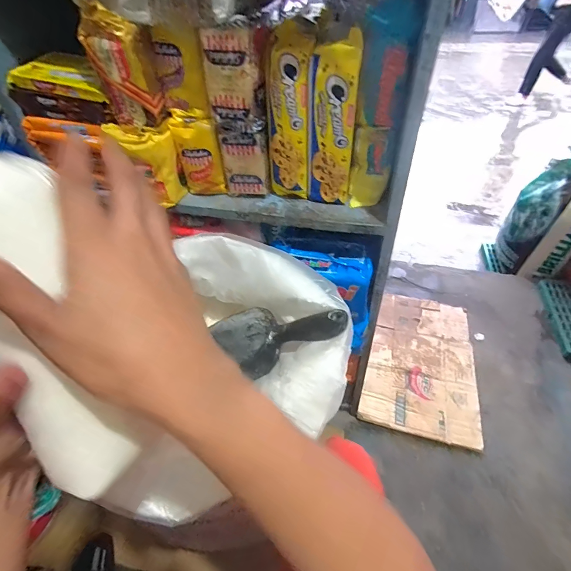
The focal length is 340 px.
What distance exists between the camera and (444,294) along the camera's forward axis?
4.042 feet

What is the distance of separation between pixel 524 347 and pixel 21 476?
1.227 m

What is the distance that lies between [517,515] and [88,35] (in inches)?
43.80

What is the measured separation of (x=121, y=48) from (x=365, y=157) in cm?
31.5

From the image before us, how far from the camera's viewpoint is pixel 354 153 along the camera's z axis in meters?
0.465

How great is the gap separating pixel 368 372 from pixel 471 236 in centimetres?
111.0

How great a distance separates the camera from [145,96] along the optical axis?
1.382 ft

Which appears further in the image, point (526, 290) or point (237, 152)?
point (526, 290)

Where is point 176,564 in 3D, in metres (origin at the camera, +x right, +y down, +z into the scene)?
(-0.231, 0.591, 0.725)

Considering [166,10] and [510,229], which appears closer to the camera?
[166,10]

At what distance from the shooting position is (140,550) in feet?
2.391

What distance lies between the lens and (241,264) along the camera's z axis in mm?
467

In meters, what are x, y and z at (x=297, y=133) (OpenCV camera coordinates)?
(0.016, -0.198, 0.444)

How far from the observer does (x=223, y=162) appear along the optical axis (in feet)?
1.591

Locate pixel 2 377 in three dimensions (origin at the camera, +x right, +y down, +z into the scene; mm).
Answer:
(-144, 47, 174)

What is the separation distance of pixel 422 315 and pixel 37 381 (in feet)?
3.740

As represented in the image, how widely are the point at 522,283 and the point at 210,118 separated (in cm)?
123.9

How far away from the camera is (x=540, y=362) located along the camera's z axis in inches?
39.68

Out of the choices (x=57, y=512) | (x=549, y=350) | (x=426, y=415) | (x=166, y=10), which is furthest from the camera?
(x=549, y=350)

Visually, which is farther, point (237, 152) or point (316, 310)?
point (237, 152)

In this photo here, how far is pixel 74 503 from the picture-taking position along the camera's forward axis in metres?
0.644

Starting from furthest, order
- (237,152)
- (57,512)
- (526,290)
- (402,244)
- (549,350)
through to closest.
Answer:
(402,244) > (526,290) > (549,350) > (57,512) > (237,152)

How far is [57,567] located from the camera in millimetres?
660
